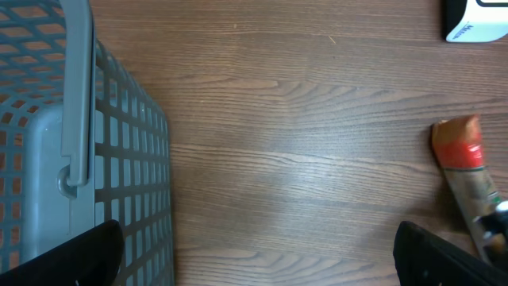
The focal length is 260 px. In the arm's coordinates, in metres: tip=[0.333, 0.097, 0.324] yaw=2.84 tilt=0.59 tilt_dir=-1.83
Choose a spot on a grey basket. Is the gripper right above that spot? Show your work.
Grey basket: at (85, 148)
Going straight down, the gripper lands at: (261, 192)
Error right in the picture ≈ -0.111 m
Error up in the picture ≈ 0.040 m
Picture right, in the arm's axes = (cos(yaw), sin(yaw)) = (cos(2.84), sin(2.84)) = (-0.955, 0.297)
Picture up, in the arm's axes = (-sin(yaw), cos(yaw)) = (-0.297, -0.955)
Move = error right × picture right + error up × picture up = -0.111 × (-0.955, 0.297) + 0.040 × (-0.297, -0.955) = (0.094, -0.071) m
Target = tip + move = (0.333, 0.097) + (0.094, -0.071) = (0.427, 0.026) m
Length of the move = √(0.094² + (-0.071)²) = 0.118 m
Lined up (within 0.02 m)? 0.118 ≥ 0.02, so no
